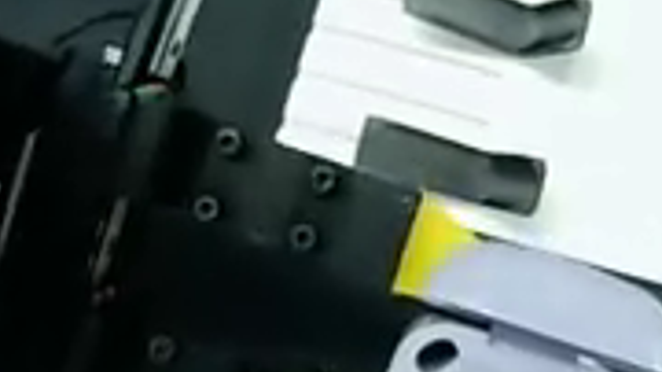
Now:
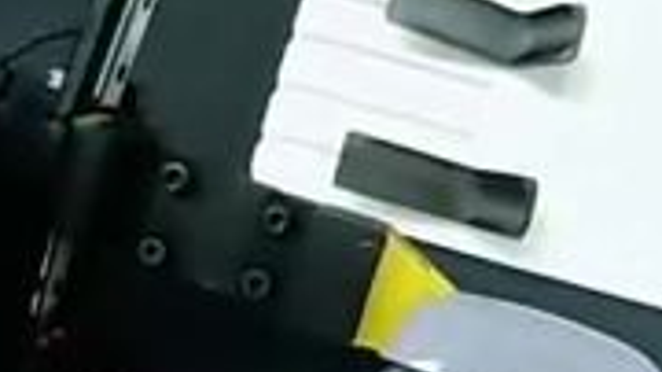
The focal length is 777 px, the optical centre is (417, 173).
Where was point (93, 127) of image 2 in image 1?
[152, 96]
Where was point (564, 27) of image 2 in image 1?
[570, 18]
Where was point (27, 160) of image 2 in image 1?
[94, 125]
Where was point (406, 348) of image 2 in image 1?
[441, 292]
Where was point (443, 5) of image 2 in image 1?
out of view
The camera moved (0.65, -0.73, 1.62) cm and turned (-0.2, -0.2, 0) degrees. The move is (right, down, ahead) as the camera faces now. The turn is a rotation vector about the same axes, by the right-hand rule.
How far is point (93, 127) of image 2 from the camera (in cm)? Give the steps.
In image 1: (152, 96)
Lens distortion: too large to triangulate
Depth by eye ~ 12.9 cm
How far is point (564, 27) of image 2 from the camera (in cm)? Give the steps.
In image 1: (570, 18)
Lens distortion: small
Corrected for the turn = (570, 18) rotated by (0.2, 0.2, 0) degrees = (573, 15)
Parallax in y = 15 - 27 = -12 px
Pixels from centre = 15 - 173 = -158 px
Depth = (focal length * move down - pixels from centre * move ahead) / parallax = (777 * (-0.73) - (-158) * 1.62) / (-12) = (-567.21 - (-255.96)) / (-12) = -311.25 / (-12) = 25.9 cm
